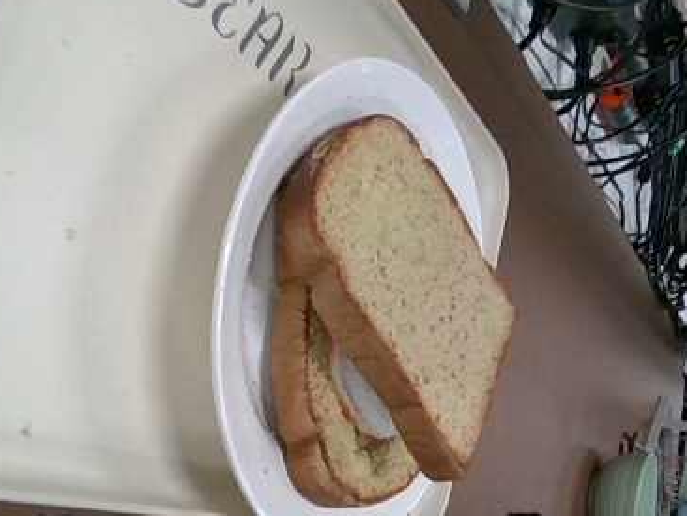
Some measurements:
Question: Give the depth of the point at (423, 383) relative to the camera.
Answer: 11.6 in

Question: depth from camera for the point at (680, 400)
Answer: 53.7 in

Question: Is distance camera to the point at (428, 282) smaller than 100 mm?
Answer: no

